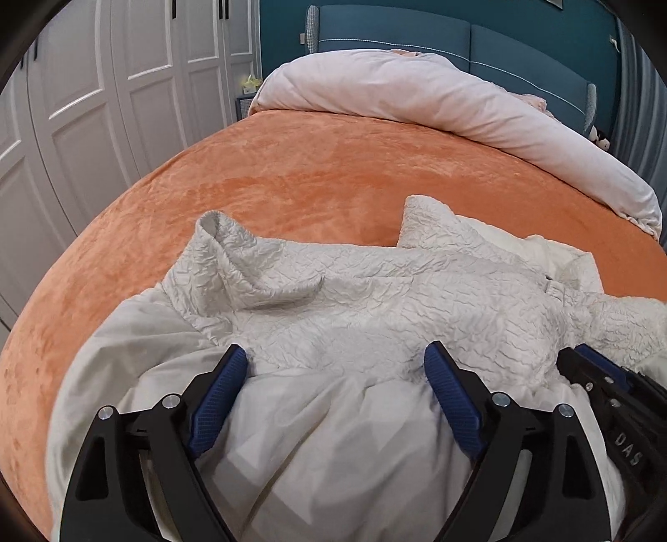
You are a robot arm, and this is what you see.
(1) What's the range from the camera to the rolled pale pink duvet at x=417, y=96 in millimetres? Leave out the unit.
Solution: 536
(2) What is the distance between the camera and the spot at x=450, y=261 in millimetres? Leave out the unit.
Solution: 143
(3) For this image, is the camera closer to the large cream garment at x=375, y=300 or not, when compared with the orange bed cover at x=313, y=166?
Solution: yes
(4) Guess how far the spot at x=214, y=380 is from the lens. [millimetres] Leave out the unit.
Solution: 78
